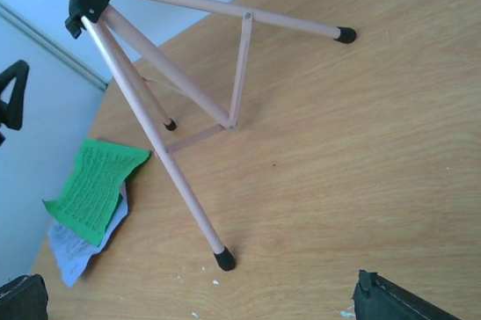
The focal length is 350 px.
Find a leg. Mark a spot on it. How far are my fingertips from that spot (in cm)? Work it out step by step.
Where the fingertips would meet: at (199, 293), depth ≈ 9.5 cm
Leg: at (116, 60), depth ≈ 34.1 cm
Forward = object depth − fingertip depth = 34.1 − 9.5 = 24.6 cm
Right of the fingertips ≈ -8.0 cm
Down from the fingertips ≈ -14.4 cm
Distance = √(forward² + right² + down²) = √(24.6² + (-8.0)² + (-14.4)²) = 29.6 cm
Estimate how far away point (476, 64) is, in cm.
32.6
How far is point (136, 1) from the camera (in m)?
0.804
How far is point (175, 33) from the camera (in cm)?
86.8
